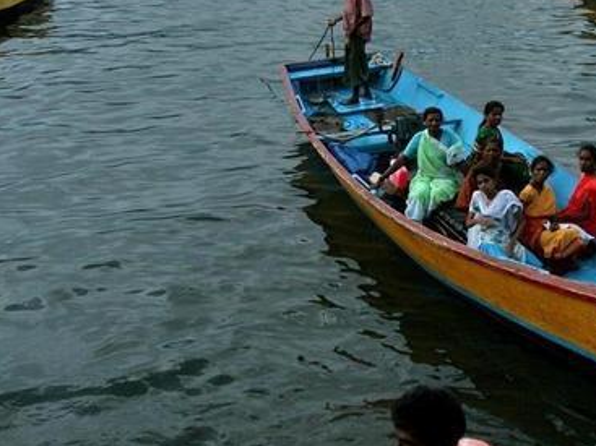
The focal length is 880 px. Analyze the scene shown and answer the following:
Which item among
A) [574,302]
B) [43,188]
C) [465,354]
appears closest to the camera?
[574,302]

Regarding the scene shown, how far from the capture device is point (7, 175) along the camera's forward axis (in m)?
16.5

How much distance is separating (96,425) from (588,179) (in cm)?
616

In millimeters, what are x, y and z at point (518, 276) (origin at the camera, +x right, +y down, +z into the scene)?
(2399, 588, 9362)

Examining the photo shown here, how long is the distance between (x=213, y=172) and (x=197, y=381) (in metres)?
6.44

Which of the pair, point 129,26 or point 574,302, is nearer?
point 574,302

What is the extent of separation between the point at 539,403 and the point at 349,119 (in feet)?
25.8

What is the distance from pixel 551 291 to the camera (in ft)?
29.5

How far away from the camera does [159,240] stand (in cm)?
1386

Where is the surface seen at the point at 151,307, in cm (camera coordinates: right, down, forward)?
(-188, 110, 1206)

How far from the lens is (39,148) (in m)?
17.7

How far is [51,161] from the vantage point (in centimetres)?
1708

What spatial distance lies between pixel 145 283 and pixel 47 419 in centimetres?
302

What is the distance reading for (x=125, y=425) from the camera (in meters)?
9.74

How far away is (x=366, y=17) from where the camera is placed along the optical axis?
16068 millimetres

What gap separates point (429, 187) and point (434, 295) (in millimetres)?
1460

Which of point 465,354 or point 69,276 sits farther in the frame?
point 69,276

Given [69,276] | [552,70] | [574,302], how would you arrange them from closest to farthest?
[574,302], [69,276], [552,70]

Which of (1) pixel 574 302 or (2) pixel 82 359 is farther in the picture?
(2) pixel 82 359

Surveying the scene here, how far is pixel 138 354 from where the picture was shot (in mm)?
11026

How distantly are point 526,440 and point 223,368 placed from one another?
3.68 metres

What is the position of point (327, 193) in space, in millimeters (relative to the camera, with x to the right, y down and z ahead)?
(521, -504, 15149)

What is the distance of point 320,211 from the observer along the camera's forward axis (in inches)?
572
